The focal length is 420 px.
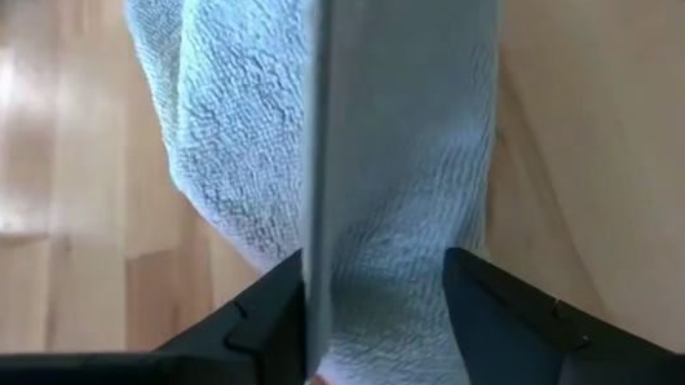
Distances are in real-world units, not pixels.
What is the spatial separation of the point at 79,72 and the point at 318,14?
18.8cm

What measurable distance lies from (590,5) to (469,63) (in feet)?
0.263

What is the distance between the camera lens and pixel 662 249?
135mm

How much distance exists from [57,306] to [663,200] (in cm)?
25.2

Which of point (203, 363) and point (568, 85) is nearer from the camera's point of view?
point (203, 363)

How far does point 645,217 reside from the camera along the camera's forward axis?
5.46 inches

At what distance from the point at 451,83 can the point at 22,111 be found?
0.243 m

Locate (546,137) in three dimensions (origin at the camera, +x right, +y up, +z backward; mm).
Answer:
(76, 21, -155)

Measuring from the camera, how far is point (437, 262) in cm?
11.8

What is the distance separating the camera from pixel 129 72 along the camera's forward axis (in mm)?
223

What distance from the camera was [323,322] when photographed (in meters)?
0.100

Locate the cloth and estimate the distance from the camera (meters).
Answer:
(384,180), 0.120 meters

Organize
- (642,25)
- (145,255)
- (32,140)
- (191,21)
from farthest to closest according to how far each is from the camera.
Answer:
(32,140)
(145,255)
(642,25)
(191,21)

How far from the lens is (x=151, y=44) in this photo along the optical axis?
15.1 centimetres

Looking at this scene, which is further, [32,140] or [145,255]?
[32,140]

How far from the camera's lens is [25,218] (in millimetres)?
214

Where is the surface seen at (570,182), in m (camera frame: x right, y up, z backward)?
(0.082, 0.003, -0.148)

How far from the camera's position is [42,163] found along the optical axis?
0.730ft
